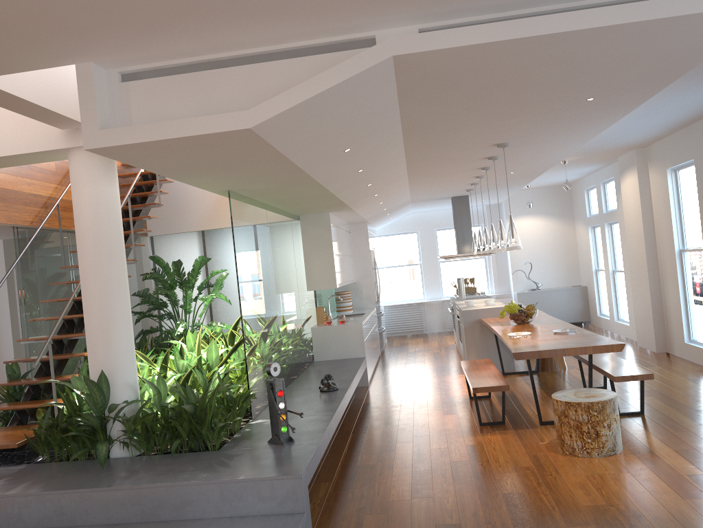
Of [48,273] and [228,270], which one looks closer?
[48,273]

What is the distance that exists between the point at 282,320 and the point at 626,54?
418cm

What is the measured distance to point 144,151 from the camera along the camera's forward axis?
3.30m

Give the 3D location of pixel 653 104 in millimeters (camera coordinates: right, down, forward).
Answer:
(2703, -1427, 5442)

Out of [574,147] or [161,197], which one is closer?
[574,147]

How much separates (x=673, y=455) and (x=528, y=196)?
8315mm

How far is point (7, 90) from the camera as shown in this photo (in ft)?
11.2

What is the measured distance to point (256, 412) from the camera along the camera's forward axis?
511 cm

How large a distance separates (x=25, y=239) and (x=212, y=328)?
95.2 inches

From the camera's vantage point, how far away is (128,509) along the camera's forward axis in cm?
363

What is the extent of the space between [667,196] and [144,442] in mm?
6570

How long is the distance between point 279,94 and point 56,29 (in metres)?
1.02

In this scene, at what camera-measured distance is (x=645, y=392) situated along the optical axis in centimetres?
603

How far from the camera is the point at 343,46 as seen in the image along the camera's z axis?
314cm

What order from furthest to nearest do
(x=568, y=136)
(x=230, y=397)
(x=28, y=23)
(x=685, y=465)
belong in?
(x=568, y=136) → (x=230, y=397) → (x=685, y=465) → (x=28, y=23)

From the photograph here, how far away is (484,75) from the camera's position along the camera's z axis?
3.43 metres

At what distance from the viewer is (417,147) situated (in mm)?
5380

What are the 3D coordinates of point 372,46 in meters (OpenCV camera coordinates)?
(0.11, -1.11, 3.12)

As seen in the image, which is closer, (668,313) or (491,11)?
(491,11)

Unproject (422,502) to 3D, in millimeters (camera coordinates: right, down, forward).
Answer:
(452, 1514, 3874)

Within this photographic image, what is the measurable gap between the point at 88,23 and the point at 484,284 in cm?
1093

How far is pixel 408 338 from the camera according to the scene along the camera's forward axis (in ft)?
40.1

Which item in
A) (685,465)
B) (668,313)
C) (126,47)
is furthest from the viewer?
(668,313)
